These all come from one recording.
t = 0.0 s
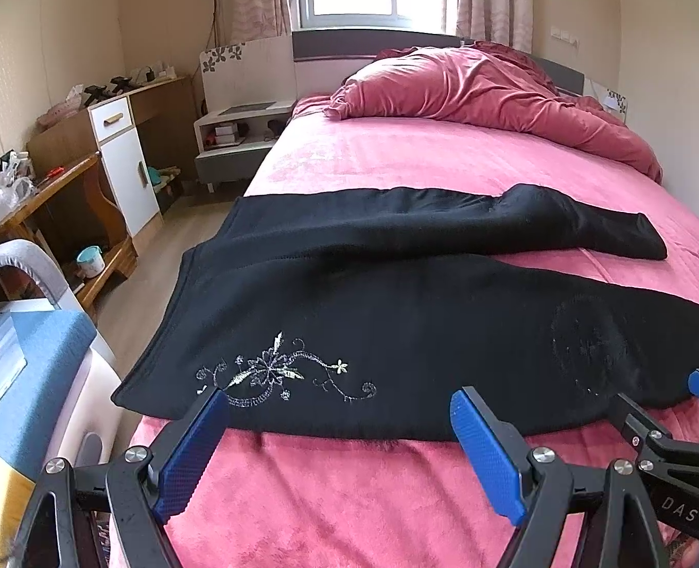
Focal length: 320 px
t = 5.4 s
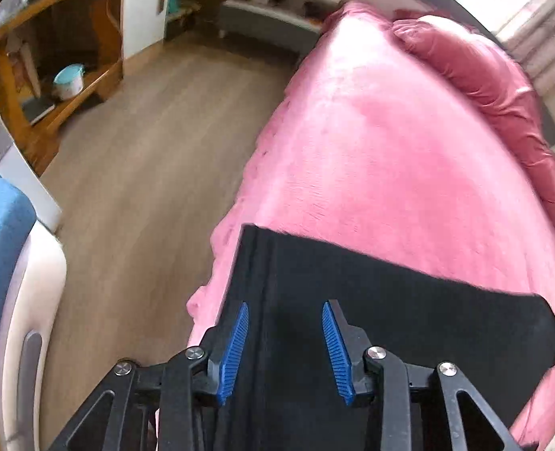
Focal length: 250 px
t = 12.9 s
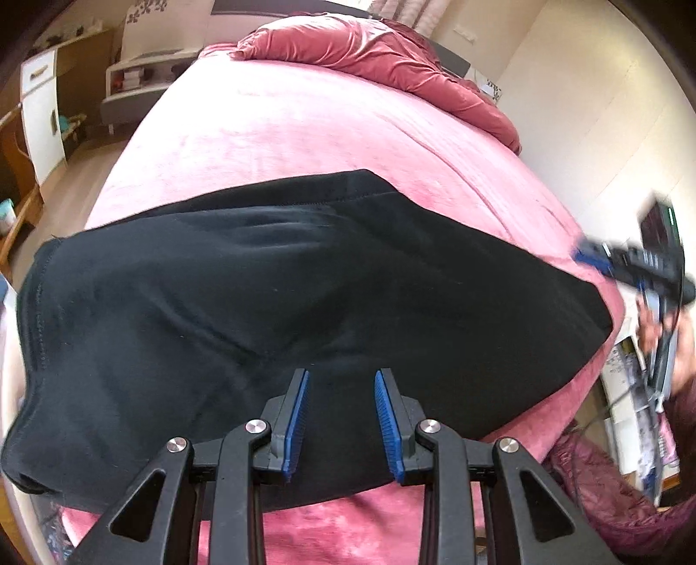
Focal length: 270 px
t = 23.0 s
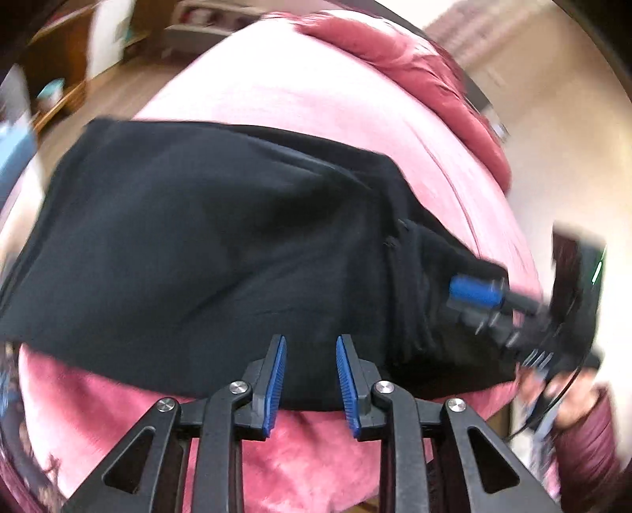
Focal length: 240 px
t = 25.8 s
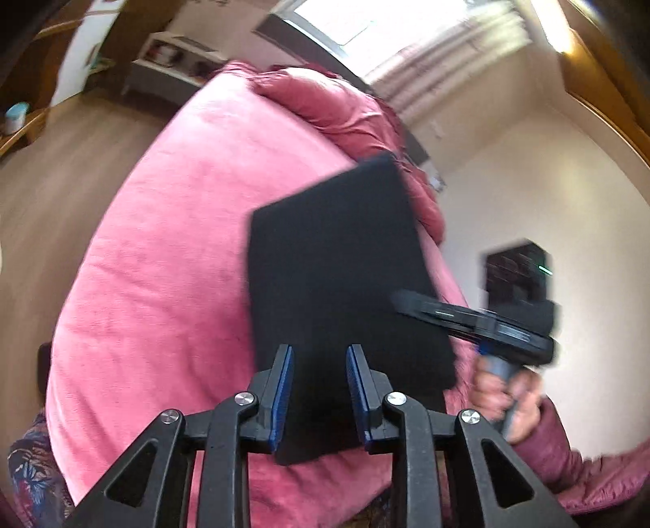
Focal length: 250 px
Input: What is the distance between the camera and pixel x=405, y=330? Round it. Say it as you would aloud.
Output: seventeen centimetres
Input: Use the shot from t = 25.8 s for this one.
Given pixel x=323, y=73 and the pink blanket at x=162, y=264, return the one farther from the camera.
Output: pixel x=323, y=73
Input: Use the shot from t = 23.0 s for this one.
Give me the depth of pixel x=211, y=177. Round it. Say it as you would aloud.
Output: sixteen centimetres
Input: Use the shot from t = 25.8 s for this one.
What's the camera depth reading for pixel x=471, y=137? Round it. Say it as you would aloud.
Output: two hundred two centimetres
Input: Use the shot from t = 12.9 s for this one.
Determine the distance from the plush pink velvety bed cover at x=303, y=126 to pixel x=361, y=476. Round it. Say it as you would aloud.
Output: forty-one centimetres
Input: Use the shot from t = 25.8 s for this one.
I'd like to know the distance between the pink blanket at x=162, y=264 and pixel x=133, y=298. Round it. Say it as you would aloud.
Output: five centimetres
